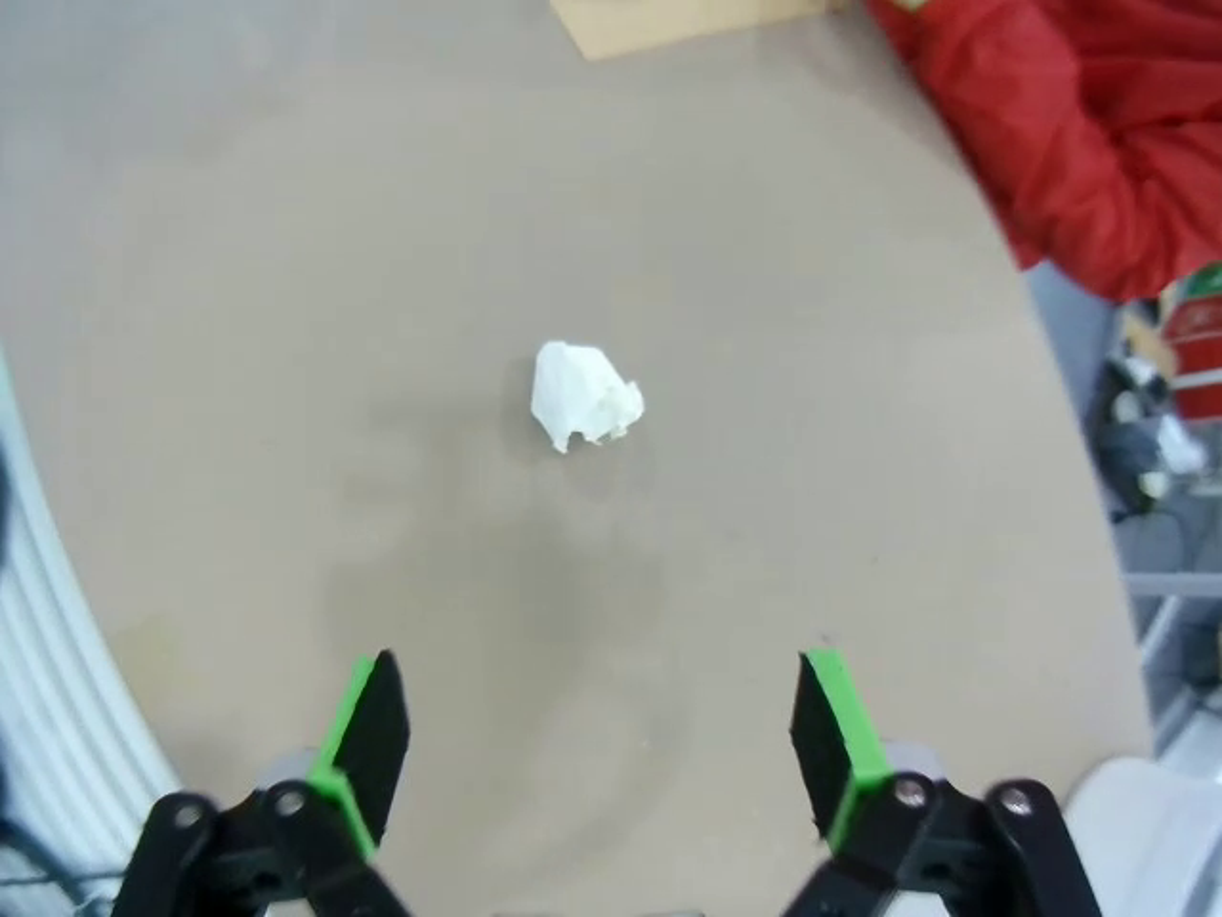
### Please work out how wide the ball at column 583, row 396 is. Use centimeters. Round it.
6 centimeters

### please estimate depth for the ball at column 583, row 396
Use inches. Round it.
12 inches

